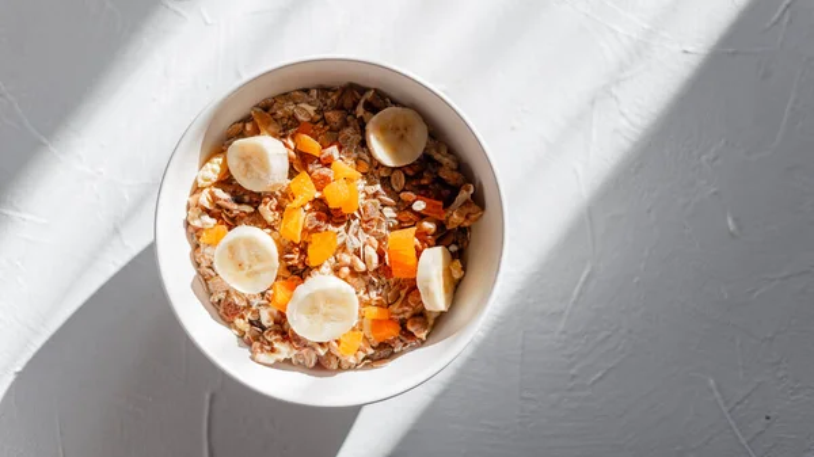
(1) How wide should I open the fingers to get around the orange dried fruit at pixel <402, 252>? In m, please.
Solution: That'd be about 0.011 m.
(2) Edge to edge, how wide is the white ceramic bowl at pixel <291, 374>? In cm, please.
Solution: Looks like 14.5 cm.
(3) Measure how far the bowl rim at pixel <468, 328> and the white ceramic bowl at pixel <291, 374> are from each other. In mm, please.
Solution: They're about 79 mm apart.
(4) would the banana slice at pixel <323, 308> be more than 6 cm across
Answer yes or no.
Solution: no
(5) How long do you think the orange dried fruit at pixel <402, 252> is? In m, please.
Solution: Estimated 0.020 m.
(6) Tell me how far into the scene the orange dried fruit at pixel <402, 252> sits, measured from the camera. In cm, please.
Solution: Approximately 61.3 cm.
